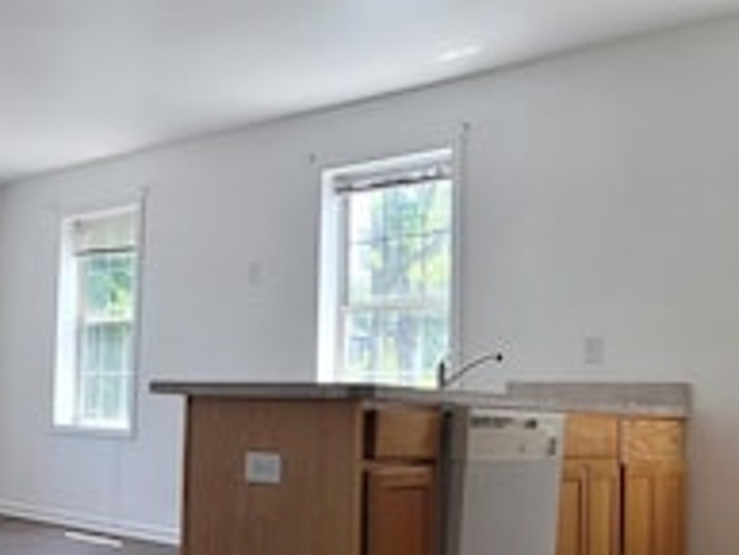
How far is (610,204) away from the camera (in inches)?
201

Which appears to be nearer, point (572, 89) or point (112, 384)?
point (572, 89)

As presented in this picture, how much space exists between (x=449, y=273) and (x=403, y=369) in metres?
0.59

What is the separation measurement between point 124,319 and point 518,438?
421 centimetres

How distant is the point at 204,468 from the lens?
3092 millimetres

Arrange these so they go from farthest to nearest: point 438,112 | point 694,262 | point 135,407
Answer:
point 135,407
point 438,112
point 694,262

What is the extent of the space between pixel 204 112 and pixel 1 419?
3008mm

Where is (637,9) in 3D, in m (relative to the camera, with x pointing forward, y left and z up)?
(4.81, -1.04, 1.10)

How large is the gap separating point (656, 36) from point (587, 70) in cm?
32

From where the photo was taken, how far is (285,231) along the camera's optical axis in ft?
20.4

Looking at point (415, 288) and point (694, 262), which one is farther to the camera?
point (415, 288)

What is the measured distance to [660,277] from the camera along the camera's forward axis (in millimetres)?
4950

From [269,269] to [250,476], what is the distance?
3341 millimetres

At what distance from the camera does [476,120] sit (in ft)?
18.3

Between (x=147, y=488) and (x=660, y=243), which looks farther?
(x=147, y=488)

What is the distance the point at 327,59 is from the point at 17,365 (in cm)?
367

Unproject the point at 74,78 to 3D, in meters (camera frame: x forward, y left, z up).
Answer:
(5.41, 1.57, 1.06)

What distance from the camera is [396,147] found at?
5.85m

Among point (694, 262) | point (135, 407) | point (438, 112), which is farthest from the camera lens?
point (135, 407)

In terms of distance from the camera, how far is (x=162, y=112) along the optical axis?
20.1ft

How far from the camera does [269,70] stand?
5.43 m

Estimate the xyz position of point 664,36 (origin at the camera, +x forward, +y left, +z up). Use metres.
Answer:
(5.08, -1.21, 1.04)

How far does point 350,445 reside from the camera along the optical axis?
2781 mm
